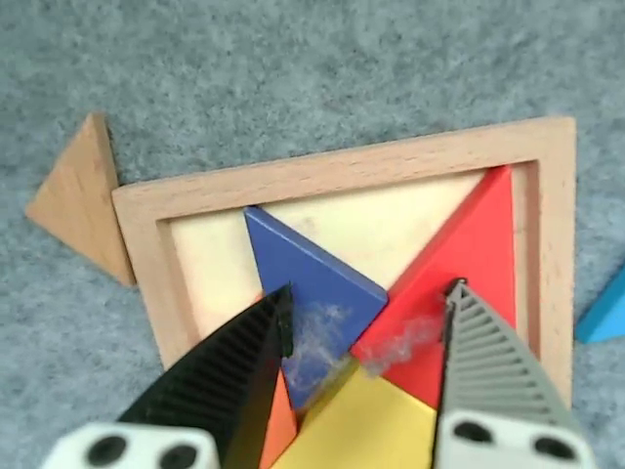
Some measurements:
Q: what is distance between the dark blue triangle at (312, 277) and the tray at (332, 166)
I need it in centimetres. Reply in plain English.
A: The estimated distance from the tray at (332, 166) to the dark blue triangle at (312, 277) is 3 cm.
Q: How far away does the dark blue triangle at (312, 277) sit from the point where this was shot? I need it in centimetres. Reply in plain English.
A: Relative to the camera, the dark blue triangle at (312, 277) sits at a depth of 12 cm.
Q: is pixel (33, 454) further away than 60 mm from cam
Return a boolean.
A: true
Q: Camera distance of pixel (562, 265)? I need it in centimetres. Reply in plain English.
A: From the lens, pixel (562, 265) is about 12 cm away.
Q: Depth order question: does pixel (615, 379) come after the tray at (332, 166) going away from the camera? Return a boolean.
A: true
